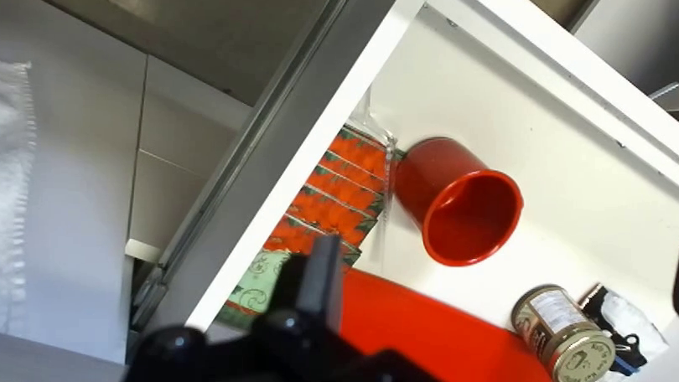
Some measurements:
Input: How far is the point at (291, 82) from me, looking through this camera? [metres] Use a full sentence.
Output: The depth of the point at (291, 82) is 0.507 m.
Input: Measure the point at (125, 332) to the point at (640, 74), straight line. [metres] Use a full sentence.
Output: In the real scene, the point at (125, 332) and the point at (640, 74) are separated by 1.328 m, point to point.
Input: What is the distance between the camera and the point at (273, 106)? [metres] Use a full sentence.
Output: By my estimate, the point at (273, 106) is 0.516 m from the camera.
